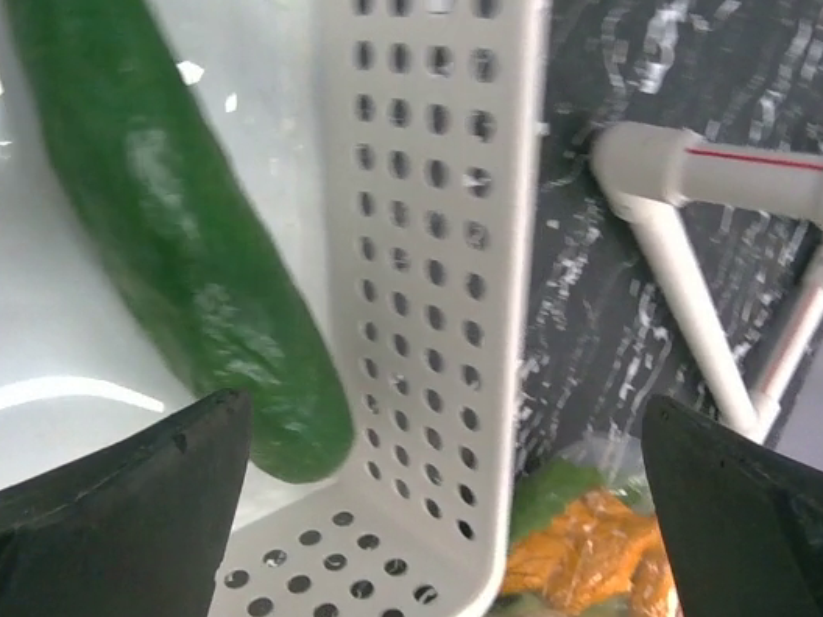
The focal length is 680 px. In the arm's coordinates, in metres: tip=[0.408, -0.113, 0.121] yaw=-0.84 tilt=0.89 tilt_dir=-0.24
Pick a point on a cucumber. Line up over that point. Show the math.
Cucumber: at (178, 232)
Spot straight below the gripper: (303, 331)
Error right in the image ≈ -0.028 m
Error up in the image ≈ 0.033 m
Image right, in the arm's axes = (cos(yaw), sin(yaw)) = (cos(-0.84), sin(-0.84)) = (0.667, -0.745)
Image up, in the arm's axes = (-sin(yaw), cos(yaw)) = (0.745, 0.667)
Move = error right · image right + error up · image up = -0.028 · (0.667, -0.745) + 0.033 · (0.745, 0.667) = (0.006, 0.043) m
New position = tip + move = (0.408, -0.113) + (0.006, 0.043) = (0.414, -0.070) m
Distance to move = √(0.006² + 0.043²) = 0.043 m
Lined up before moving (within 0.02 m)? 0.043 ≥ 0.02, so no
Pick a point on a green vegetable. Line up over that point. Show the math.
Green vegetable: at (565, 480)
Spot straight below the gripper: (303, 331)
Error right in the image ≈ 0.156 m
Error up in the image ≈ -0.142 m
Image right, in the arm's axes = (cos(yaw), sin(yaw)) = (cos(-0.84), sin(-0.84)) = (0.667, -0.745)
Image up, in the arm's axes = (-sin(yaw), cos(yaw)) = (0.745, 0.667)
Move = error right · image right + error up · image up = 0.156 · (0.667, -0.745) + (-0.142) · (0.745, 0.667) = (-0.002, -0.211) m
New position = tip + move = (0.408, -0.113) + (-0.002, -0.211) = (0.406, -0.324) m
Distance to move = √((-0.002)² + (-0.211)²) = 0.211 m
Lined up before moving (within 0.02 m)? 0.211 ≥ 0.02, so no
